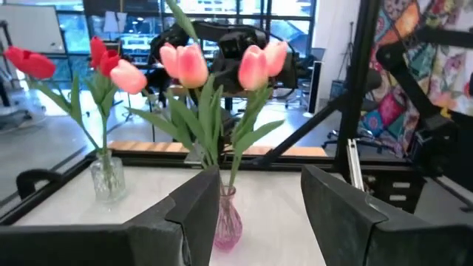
Operator: how much left or right till im lined up with the pink vase at (225,221)
[centimeters] Round it. Just the number. Count right as positive.
Robot: -3
Operator: What vertical correction in the tool frame aligns the tool tip with the pink vase at (225,221), in centimeters? Round it. Just the number. Positive means up.
Robot: -22
Operator: camera to the pink vase at (225,221) distance pls
[centimeters] Round it. Just the number.
Robot: 40
